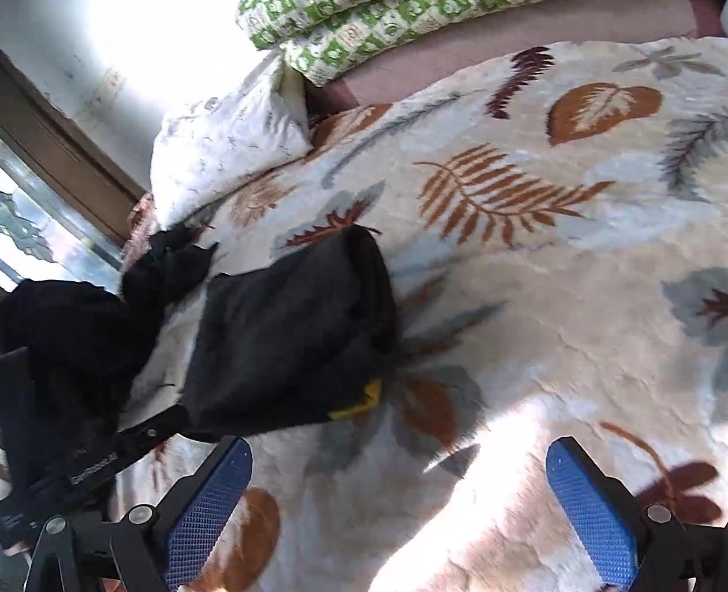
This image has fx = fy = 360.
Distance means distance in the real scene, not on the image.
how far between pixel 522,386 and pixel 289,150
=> approx. 20.3 in
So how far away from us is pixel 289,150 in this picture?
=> approx. 21.3 in
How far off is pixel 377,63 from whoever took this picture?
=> approx. 19.8 in
